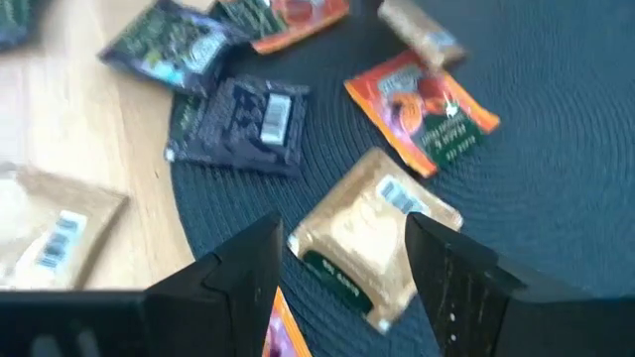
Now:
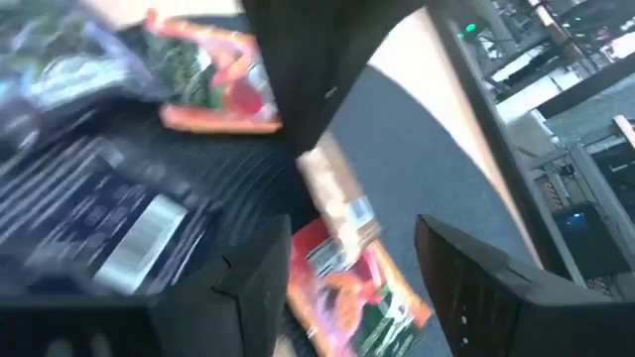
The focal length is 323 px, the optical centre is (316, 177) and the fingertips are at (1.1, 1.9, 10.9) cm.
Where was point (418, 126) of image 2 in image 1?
out of view
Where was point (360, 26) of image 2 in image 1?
out of view
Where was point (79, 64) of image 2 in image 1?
[201, 43]
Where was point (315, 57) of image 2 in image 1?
out of view
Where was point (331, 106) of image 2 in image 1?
out of view
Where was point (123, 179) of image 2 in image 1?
[251, 94]
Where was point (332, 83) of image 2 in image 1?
out of view
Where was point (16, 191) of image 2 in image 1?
[211, 116]
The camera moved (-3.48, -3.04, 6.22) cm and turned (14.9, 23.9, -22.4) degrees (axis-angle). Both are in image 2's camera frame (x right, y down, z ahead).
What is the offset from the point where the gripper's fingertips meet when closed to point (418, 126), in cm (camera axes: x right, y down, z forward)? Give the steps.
Same point in image 1: out of view, so can't triangulate
Depth by eye: about 27.8 cm
Right of the camera = (x - centre x) * depth / focal length = (418 - 316) * 27.8 / 323 = 8.8 cm
Down from the camera = (y - centre y) * depth / focal length = (126 - 177) * 27.8 / 323 = -4.4 cm
From the fingertips = (right, down, depth) - fingertips = (8.8, -4.4, 27.8) - (1.1, 1.9, 10.9) = (7.7, -6.3, 16.9) cm
Would the fingertips close on that exact spot? no
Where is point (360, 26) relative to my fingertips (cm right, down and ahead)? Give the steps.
Same point in image 1: out of view, so can't triangulate
Depth by eye: about 9.9 cm
Right of the camera = (x - centre x) * depth / focal length = (360 - 316) * 9.9 / 323 = 1.3 cm
Down from the camera = (y - centre y) * depth / focal length = (26 - 177) * 9.9 / 323 = -4.6 cm
From the fingertips = (right, down, depth) - fingertips = (1.3, -4.6, 9.9) - (1.1, 1.9, 10.9) = (0.2, -6.5, -1.0) cm
Would the fingertips close on that exact spot? no
